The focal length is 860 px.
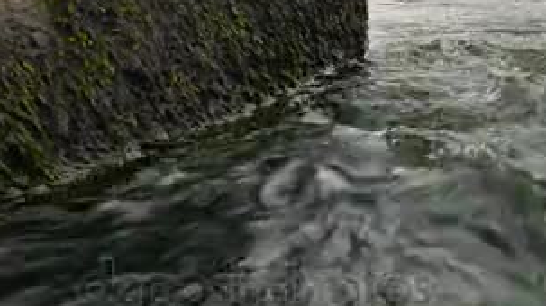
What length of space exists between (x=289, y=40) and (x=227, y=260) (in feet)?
5.65

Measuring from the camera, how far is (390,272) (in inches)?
85.5

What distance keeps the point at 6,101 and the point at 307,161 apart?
3.39 ft

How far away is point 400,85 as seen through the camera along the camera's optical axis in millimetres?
4003

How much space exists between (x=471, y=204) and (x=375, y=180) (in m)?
0.35

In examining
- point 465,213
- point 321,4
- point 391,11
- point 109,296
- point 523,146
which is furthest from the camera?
point 391,11

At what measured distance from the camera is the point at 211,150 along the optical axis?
117 inches

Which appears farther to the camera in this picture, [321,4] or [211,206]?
[321,4]

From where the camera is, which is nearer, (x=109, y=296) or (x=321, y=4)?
(x=109, y=296)

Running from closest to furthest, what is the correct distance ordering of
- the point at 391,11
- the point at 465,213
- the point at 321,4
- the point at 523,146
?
the point at 465,213 < the point at 523,146 < the point at 321,4 < the point at 391,11

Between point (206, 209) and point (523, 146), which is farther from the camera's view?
point (523, 146)

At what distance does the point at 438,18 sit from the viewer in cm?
584

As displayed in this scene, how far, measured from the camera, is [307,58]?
392cm

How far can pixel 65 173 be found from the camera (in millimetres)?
2618

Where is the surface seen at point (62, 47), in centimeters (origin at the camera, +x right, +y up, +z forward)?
(-64, 32, 261)

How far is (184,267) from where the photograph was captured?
2190 millimetres

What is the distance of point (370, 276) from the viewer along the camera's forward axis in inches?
85.0

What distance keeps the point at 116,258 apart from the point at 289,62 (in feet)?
5.76

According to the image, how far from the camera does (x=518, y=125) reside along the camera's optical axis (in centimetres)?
334

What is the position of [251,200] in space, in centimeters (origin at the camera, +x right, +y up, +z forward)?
(-7, -15, 263)

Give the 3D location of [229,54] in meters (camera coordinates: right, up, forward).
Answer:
(-0.17, 0.38, 3.34)

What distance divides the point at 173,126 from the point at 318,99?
0.86 metres

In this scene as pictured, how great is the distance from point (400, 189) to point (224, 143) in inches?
27.4
